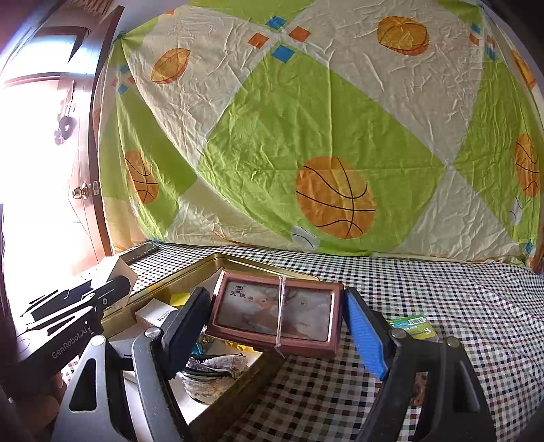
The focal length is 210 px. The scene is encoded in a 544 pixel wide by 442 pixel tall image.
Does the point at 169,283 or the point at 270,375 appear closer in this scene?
the point at 270,375

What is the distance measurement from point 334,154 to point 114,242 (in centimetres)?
72.7

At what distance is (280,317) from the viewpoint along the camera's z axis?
100mm

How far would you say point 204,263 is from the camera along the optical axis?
1.108 feet

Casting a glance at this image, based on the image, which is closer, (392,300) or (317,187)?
(392,300)

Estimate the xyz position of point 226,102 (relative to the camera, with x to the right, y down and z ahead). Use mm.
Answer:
(-99, -272, 363)

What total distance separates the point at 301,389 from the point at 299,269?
9.69 inches

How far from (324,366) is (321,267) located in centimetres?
22.2

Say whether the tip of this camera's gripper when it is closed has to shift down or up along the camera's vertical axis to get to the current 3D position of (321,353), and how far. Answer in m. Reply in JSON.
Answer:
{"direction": "down", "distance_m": 0.021}

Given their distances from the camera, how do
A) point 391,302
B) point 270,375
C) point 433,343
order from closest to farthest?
point 433,343 → point 270,375 → point 391,302

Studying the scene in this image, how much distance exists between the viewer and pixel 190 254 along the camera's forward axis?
0.488 m

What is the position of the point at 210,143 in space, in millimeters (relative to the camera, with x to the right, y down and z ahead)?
(-135, -193, 402)

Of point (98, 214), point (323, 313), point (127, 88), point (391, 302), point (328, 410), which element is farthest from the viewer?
point (98, 214)

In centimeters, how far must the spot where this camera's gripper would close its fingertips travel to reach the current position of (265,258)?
31.4

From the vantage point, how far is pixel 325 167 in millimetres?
359

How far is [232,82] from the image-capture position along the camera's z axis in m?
0.344

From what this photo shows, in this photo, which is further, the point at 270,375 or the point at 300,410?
the point at 270,375

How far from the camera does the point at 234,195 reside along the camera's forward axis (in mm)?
443

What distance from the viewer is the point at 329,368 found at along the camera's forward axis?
0.181 meters

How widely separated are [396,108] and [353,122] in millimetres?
93

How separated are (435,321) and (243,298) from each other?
0.274 meters

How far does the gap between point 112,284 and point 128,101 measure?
61.3 cm

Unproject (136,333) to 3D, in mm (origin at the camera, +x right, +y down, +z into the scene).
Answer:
(-184, 132, 210)

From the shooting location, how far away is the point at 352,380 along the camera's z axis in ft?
0.528

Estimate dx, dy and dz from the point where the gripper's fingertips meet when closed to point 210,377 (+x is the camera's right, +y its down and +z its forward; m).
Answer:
(-0.054, 0.083, 0.009)

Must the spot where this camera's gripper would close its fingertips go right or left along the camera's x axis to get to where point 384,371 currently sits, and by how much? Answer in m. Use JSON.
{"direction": "right", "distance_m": 0.038}

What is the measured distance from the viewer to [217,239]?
20.04 inches
